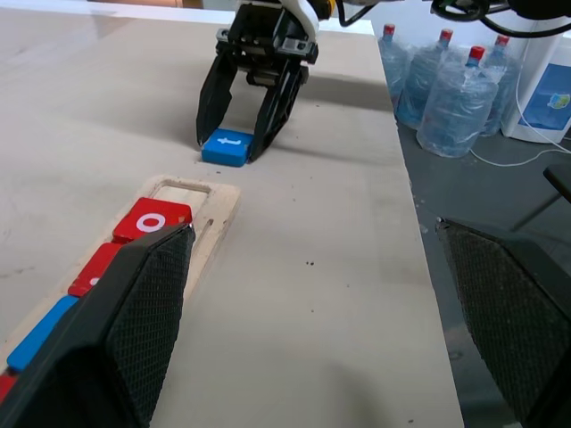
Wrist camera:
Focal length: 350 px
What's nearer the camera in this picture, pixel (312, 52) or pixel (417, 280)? pixel (417, 280)
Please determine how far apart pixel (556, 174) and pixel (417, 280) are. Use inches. ~31.2 inches
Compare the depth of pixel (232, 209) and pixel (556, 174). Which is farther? pixel (556, 174)
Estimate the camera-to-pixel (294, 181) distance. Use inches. ~9.4 inches
